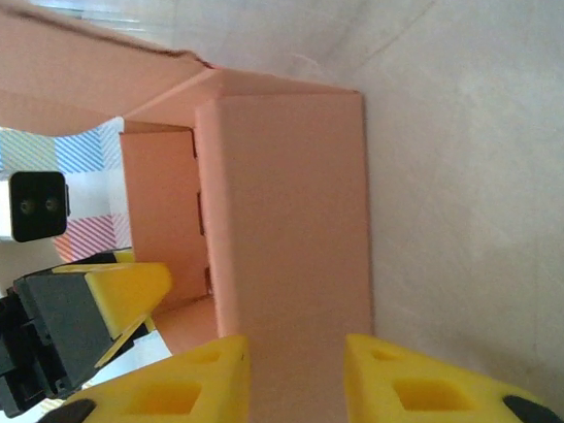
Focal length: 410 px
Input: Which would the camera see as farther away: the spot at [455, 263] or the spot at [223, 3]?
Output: the spot at [223, 3]
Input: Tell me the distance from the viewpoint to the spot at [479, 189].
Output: about 7.9 centimeters
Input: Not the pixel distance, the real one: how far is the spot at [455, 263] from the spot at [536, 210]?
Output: about 2.2 centimeters
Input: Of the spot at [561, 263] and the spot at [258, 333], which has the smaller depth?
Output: the spot at [561, 263]
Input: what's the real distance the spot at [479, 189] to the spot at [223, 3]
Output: about 14.3 centimeters
